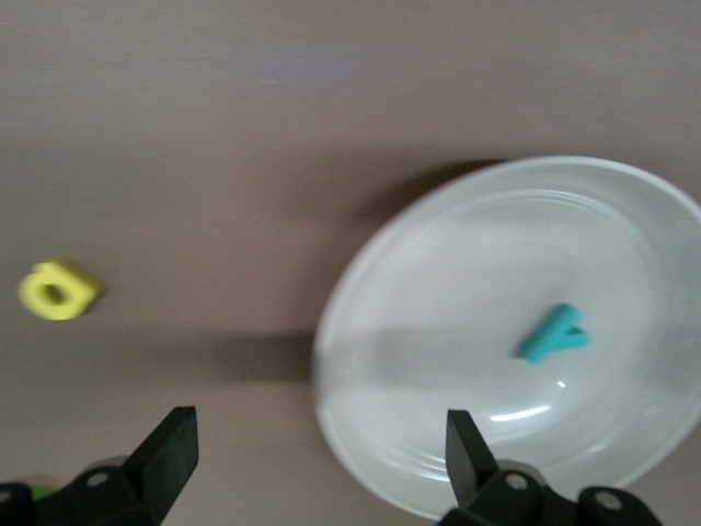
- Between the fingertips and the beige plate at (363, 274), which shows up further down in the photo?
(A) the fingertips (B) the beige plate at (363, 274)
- A
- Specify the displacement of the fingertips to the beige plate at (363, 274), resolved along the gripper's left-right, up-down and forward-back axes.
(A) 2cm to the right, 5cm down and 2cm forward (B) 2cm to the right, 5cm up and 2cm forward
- B
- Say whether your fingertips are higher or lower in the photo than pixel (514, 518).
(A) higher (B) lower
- A
